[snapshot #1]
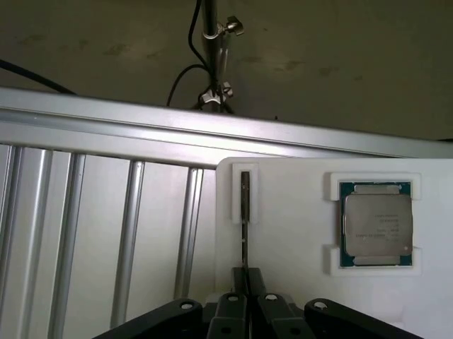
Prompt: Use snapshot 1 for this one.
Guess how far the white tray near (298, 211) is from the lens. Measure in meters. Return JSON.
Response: {"estimate_m": 0.178}

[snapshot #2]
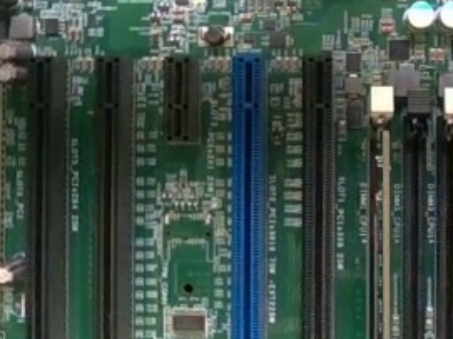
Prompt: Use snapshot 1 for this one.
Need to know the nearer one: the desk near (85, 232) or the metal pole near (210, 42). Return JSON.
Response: {"estimate": "desk"}

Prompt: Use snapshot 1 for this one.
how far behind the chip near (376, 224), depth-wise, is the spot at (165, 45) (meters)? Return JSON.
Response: {"estimate_m": 0.878}

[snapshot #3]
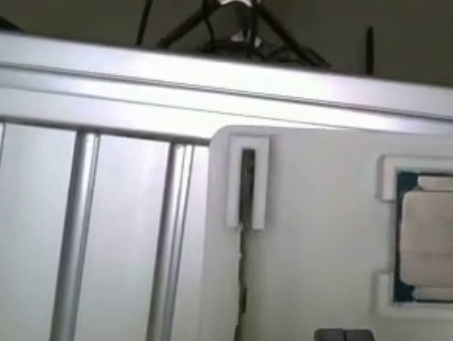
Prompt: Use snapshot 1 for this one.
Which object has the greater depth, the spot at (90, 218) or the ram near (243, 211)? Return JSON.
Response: {"estimate": "spot at (90, 218)"}

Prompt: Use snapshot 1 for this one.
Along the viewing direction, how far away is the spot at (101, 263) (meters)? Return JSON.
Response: {"estimate_m": 0.184}

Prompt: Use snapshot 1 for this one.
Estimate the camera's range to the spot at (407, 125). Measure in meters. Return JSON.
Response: {"estimate_m": 1.053}

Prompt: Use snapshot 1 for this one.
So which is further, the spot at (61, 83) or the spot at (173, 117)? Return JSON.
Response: {"estimate": "spot at (61, 83)"}

